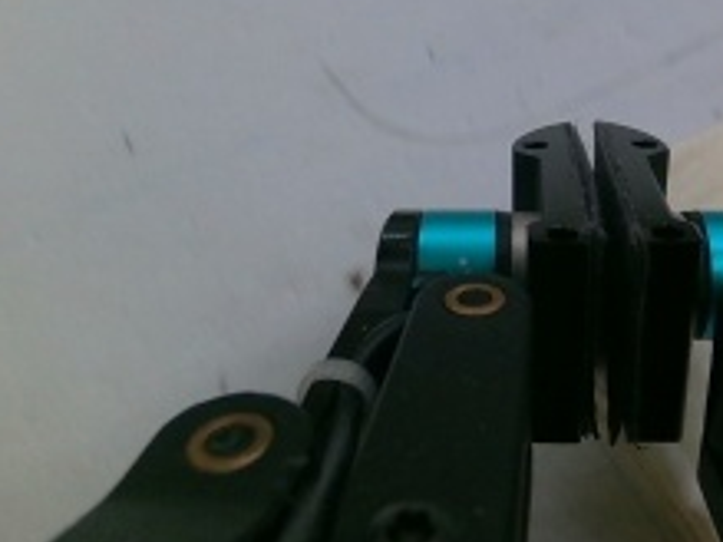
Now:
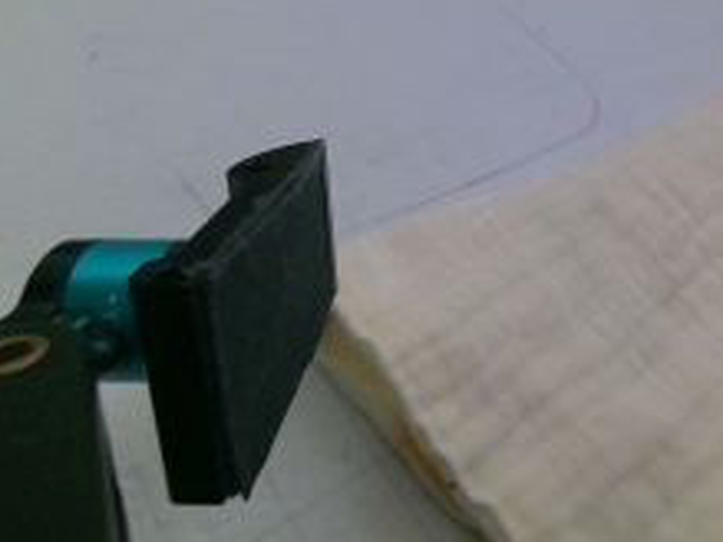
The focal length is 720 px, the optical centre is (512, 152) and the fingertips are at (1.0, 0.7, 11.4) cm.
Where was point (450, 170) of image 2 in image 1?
[645, 42]
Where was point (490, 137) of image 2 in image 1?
out of view
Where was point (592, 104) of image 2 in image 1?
out of view
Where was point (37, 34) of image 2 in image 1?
out of view
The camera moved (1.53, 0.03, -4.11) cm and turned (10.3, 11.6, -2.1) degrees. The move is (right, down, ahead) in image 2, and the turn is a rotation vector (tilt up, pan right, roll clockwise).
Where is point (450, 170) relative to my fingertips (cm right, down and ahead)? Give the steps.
Match in image 1: (645, 42)
Lens distortion: small
With the camera's turn undone = (645, 42) rotated by (-10.3, -11.6, 2.1) degrees = (498, 176)
Shift in x = 498 − 450 = 48 px
Pixels from centre = 498 − 512 = -14 px
Depth = (focal length × move right − pixels from centre × move ahead) / shift = (720 × 1.53 − (-14) × (-4.11)) / 48 = (1101.6 − 57.54) / 48 = 1044.06 / 48 = 21.8 cm
Right of the camera = (x − centre x) × depth / focal length = (450 − 512) × 21.8 / 720 = -1.9 cm
Down from the camera = (y − centre y) × depth / focal length = (170 − 152) × 21.8 / 720 = 0.5 cm
From the fingertips = (right, down, depth) − fingertips = (-1.9, 0.5, 21.8) − (1.0, 0.7, 11.4) = (-2.9, -0.2, 10.4) cm
Would closing now pinch that exact spot? no
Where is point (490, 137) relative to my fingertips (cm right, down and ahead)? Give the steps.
Match in image 1: out of view, so can't triangulate
Depth by eye ≈ 23.5 cm
Right of the camera = (x − centre x) × depth / focal length = (490 − 512) × 23.5 / 720 = -0.7 cm
Down from the camera = (y − centre y) × depth / focal length = (137 − 152) × 23.5 / 720 = -0.5 cm
From the fingertips = (right, down, depth) − fingertips = (-0.7, -0.5, 23.5) − (1.0, 0.7, 11.4) = (-1.7, -1.2, 12.1) cm
Would closing now pinch that exact spot? no
